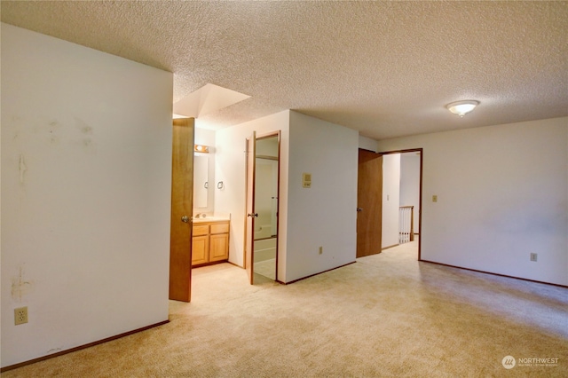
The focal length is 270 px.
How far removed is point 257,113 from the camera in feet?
12.3

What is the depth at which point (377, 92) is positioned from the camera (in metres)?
2.88

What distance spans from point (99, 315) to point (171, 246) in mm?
945

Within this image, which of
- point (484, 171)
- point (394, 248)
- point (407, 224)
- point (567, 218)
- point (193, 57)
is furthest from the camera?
point (407, 224)

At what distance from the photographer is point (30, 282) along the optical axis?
187 cm

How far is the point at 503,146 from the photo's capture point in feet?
13.5

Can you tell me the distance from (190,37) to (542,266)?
17.1 feet

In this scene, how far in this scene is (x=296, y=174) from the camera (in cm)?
365

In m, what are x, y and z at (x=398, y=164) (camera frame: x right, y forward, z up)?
(2.67, 6.23, 0.57)

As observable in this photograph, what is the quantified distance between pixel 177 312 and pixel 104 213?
123 cm

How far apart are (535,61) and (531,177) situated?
2.53 m

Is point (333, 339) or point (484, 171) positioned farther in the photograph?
point (484, 171)

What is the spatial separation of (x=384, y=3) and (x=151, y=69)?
195 centimetres

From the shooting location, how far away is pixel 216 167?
4996 mm

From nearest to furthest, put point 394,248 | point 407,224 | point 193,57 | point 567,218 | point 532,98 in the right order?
point 193,57 < point 532,98 < point 567,218 < point 394,248 < point 407,224

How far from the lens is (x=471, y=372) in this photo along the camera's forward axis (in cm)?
187

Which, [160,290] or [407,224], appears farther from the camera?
[407,224]

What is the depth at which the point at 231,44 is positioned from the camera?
1.99 metres

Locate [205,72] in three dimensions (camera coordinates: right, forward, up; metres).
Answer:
(-0.73, 2.47, 1.08)

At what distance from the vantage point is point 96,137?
6.94 feet

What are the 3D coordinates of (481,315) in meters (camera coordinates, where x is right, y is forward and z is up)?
(2.04, 2.75, -1.31)

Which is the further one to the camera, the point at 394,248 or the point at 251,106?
the point at 394,248

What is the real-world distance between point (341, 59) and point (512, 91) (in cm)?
200
